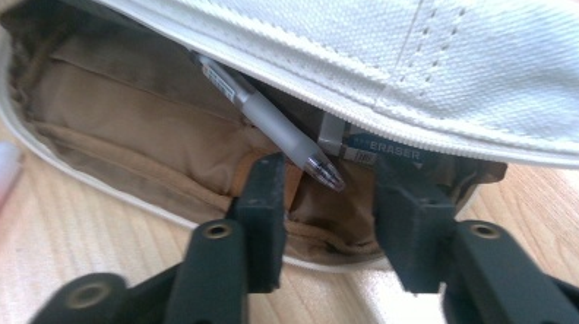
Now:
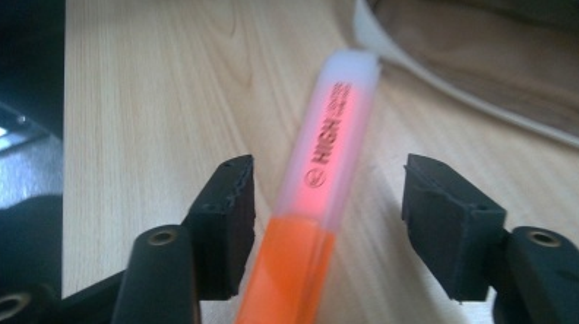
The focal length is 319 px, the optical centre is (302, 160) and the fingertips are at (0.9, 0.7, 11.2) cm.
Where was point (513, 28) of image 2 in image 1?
[154, 105]
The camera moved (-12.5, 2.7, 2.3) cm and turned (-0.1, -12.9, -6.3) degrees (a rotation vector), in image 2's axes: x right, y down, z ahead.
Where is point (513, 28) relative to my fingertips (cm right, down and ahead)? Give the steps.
Match in image 1: (154, 105)
Lens distortion: small
With the camera's turn undone = (154, 105) rotated by (0.1, 12.9, 6.3) degrees = (240, 97)
Parallax in x = 240 - 513 = -273 px
Pixels from centre = 240 - 302 = -62 px
Depth = (focal length · move right - pixels from centre · move ahead) / parallax = (319 · (-12.5) - (-62) · 2.3) / (-273) = (-3987.5 - (-142.6)) / (-273) = -3844.9 / (-273) = 14.1 cm
Right of the camera ≈ 9.5 cm
Down from the camera ≈ -5.9 cm
From the fingertips = (right, down, depth) - fingertips = (9.5, -5.9, 14.1) - (0.9, 0.7, 11.2) = (8.6, -6.6, 2.9) cm
Would the fingertips close on that exact spot? no
